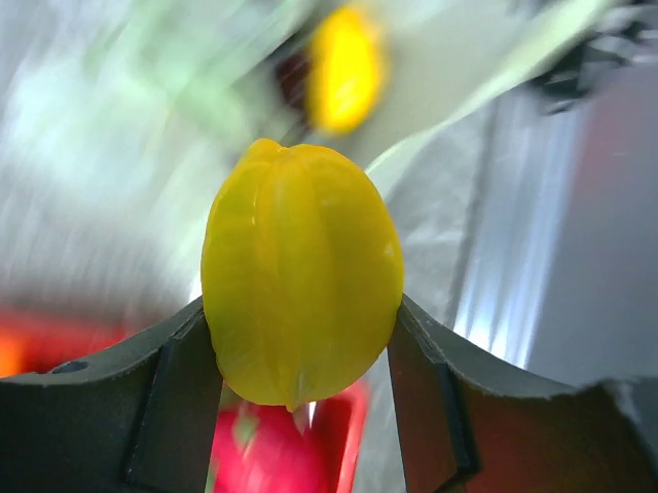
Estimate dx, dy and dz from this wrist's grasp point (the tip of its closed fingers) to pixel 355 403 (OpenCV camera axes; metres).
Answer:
(0.029, 0.109, 0.180)

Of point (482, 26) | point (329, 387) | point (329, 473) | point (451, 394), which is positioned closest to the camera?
point (451, 394)

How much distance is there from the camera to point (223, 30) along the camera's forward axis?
1.259 ft

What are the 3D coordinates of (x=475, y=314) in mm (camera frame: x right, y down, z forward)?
(156, 69, 424)

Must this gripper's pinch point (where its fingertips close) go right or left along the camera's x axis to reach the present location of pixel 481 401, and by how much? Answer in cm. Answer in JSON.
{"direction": "right", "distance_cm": 2.8}

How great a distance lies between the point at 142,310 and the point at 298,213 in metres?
0.324

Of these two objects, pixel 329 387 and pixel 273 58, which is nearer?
pixel 329 387

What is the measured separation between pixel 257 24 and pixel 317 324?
37.1cm

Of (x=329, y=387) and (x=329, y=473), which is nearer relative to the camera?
(x=329, y=387)

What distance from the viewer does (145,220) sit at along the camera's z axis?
0.375 meters

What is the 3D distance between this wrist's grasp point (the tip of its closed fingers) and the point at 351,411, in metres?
0.217

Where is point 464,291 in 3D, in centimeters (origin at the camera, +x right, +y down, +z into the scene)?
(14.4, 4.4, 42.2)

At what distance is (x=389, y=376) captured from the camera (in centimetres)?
41.3

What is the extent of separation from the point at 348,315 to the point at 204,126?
0.324m

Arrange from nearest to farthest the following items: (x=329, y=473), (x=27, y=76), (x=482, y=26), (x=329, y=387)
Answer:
(x=329, y=387)
(x=329, y=473)
(x=27, y=76)
(x=482, y=26)

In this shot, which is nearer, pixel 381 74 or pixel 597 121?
pixel 381 74

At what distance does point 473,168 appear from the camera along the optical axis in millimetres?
424

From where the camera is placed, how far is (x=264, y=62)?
38.9 centimetres

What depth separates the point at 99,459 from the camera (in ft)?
0.209

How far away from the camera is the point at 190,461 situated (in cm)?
10.0

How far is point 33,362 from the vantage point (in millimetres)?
321

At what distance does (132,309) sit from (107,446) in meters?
0.345

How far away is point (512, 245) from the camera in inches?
16.90

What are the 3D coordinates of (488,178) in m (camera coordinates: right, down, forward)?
(0.171, -0.075, 0.425)

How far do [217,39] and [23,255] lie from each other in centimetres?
26.9

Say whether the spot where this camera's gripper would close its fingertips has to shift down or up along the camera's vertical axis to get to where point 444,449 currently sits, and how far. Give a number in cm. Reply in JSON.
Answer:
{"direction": "down", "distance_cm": 1.9}

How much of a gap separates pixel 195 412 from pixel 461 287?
1.193 ft
